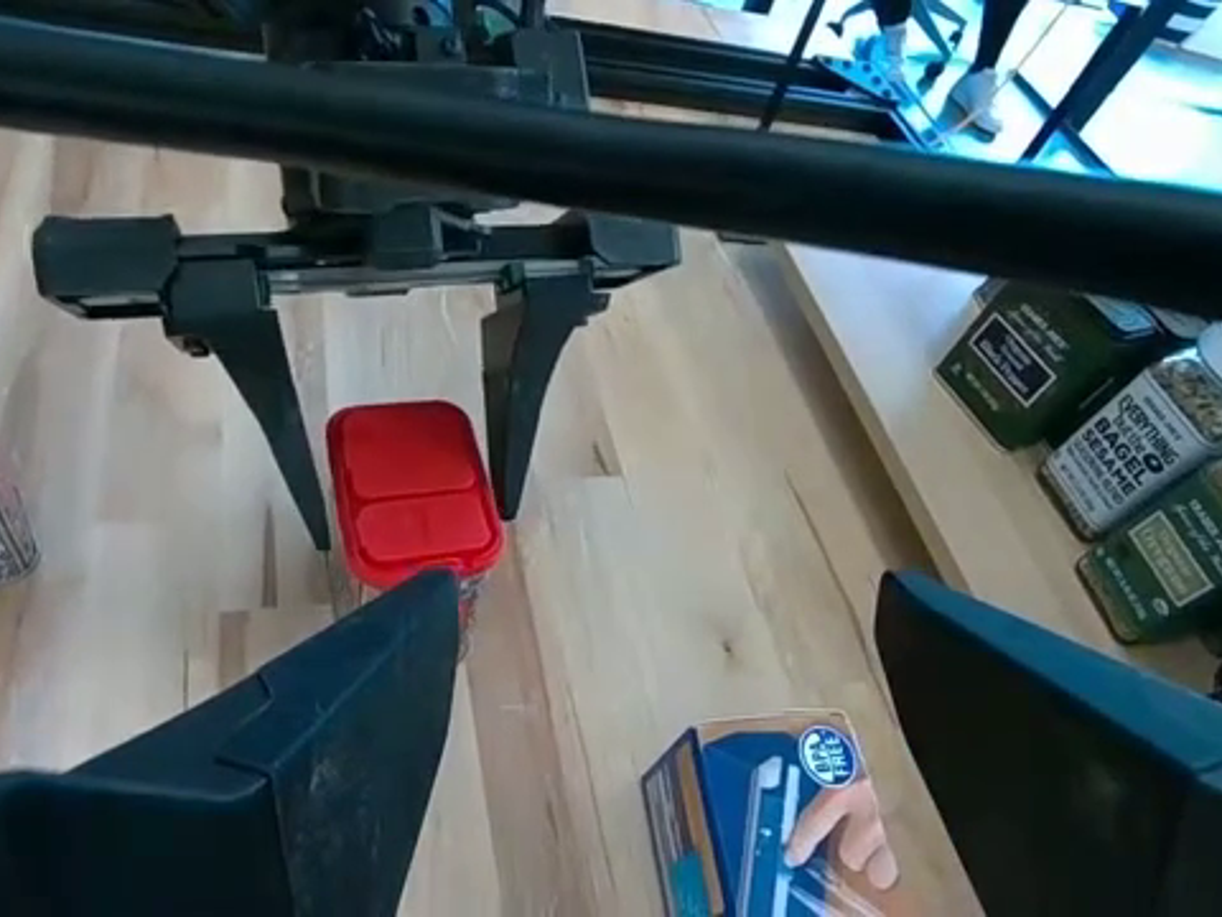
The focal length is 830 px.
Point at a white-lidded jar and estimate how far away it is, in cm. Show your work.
Location: (1218, 396)
Edge pixels: (1149, 370), (1210, 458)
Apparent size = √((1210 − 1149)² + (458 − 370)²) = 107 px
Physical size ≈ 4.2 cm
Distance = focal length × physical size ÷ apparent size = 830 × 4.2 ÷ 107 = 32.6 cm
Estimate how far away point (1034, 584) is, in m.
0.354
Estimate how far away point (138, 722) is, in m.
0.271
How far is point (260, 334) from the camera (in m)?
0.223
